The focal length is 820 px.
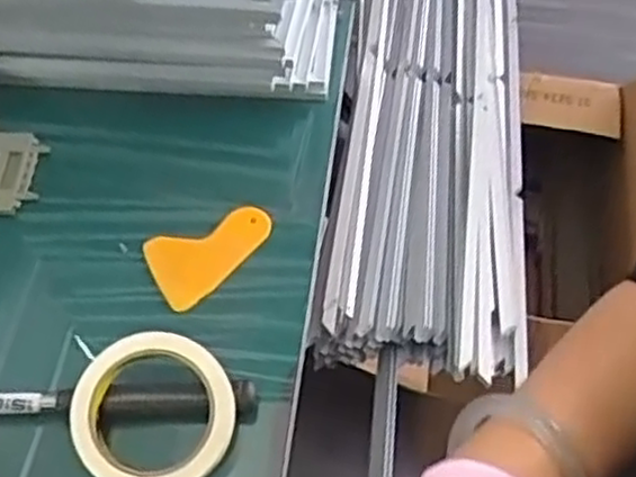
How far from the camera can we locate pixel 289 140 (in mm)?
764

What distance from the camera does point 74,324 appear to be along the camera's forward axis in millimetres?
1015

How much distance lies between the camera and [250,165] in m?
0.78

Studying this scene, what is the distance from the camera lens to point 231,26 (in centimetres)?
64.4

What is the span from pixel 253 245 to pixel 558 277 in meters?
0.76

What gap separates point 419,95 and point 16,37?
43.2cm

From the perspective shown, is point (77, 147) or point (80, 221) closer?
point (77, 147)

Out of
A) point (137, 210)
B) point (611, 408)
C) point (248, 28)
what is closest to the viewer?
point (611, 408)

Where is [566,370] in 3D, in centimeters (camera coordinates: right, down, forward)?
(12.8, 6.8, 42.5)

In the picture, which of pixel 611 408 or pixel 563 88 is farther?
pixel 563 88

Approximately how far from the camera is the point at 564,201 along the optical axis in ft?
4.04

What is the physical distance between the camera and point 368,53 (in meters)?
0.90

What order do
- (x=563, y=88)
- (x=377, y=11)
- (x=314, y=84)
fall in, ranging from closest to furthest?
(x=314, y=84) → (x=377, y=11) → (x=563, y=88)

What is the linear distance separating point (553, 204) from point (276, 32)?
2.304 ft

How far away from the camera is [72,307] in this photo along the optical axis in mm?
997

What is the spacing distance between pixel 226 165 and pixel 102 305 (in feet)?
1.02

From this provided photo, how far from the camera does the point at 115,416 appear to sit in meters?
0.56

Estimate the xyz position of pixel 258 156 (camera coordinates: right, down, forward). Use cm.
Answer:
(-5.6, -7.7, 77.3)

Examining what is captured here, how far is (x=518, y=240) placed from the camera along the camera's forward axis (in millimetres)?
835

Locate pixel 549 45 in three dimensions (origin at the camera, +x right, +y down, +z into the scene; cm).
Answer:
(46.0, -38.3, 163.4)

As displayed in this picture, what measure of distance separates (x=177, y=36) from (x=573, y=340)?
0.40m

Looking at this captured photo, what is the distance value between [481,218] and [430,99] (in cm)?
16.3

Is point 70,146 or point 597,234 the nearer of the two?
point 70,146
